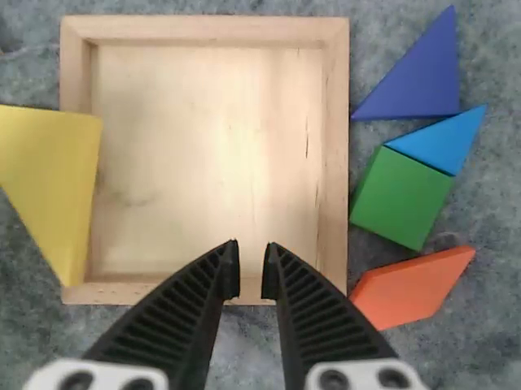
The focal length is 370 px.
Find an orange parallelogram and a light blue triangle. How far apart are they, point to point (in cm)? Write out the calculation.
Orange parallelogram: pixel (411, 284), depth ≈ 16.0 cm
Light blue triangle: pixel (444, 137), depth ≈ 16.1 cm
Offset in the image plane ≈ 6.6 cm
Depth offset = 16.1 − 16.0 = 0.1 cm
Distance = √(offset in the image plane² + depth offset²) = √(6.6² + 0.1²) = 6.6 cm
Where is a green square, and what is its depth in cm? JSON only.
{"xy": [399, 195], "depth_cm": 15.9}
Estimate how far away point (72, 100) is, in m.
0.16
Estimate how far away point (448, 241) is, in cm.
16.8
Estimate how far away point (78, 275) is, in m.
0.15
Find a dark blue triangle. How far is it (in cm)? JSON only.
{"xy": [420, 76], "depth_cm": 16.0}
